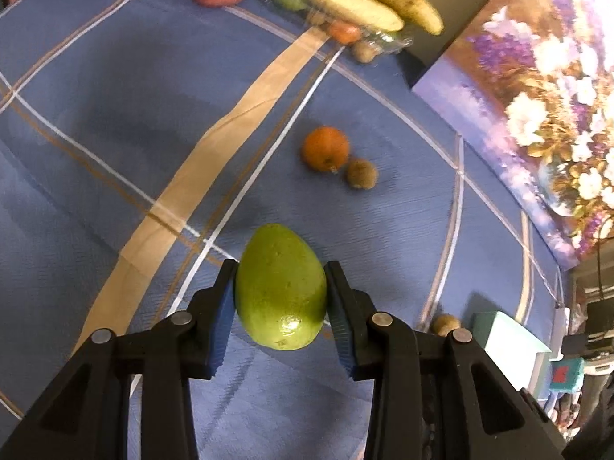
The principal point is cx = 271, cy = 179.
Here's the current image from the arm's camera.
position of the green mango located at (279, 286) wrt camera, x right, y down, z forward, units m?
(0.001, 0.031, 0.088)
